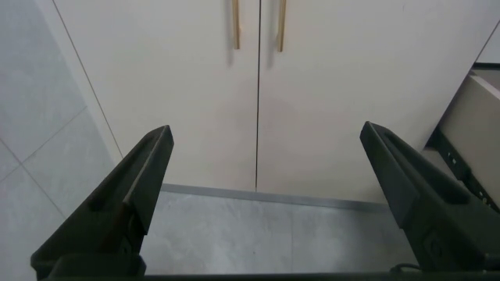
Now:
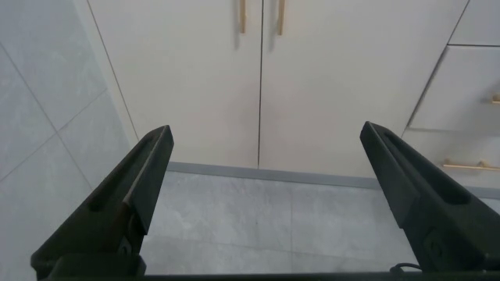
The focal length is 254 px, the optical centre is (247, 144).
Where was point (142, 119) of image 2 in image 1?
[127, 140]
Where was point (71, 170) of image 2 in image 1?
[41, 204]
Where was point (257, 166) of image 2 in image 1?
[254, 189]
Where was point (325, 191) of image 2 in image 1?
[329, 215]
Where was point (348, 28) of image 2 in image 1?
[359, 44]
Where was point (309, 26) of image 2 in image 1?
[314, 41]
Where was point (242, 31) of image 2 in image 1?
[237, 46]
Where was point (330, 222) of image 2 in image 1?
[334, 252]
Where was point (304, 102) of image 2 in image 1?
[307, 124]
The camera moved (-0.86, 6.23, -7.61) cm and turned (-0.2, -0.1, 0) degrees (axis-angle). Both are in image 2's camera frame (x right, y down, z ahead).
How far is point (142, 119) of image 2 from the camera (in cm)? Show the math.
In image 1: (127, 140)
Lens distortion: small
Corrected for the turn = (127, 140) rotated by (0.2, 0.1, 0) degrees = (128, 139)
Disparity in y = 139 - 119 = 20 px
Pixels from centre = 139 - 144 = -5 px
Depth = (focal length · move down - pixels from centre · move ahead) / disparity = (254 · 6.23 - (-5) · (-7.61)) / 20 = (1582.42 - 38.05) / 20 = 1544.37 / 20 = 77.2 cm
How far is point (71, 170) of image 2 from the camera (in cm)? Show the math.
In image 1: (41, 204)
Lens distortion: small
Corrected for the turn = (41, 204) rotated by (0.2, 0.1, 0) degrees = (42, 203)
Disparity in y = 203 - 170 = 33 px
Pixels from centre = 203 - 144 = 59 px
Depth = (focal length · move down - pixels from centre · move ahead) / disparity = (254 · 6.23 - 59 · (-7.61)) / 33 = (1582.42 - (-448.99)) / 33 = 2031.41 / 33 = 61.6 cm
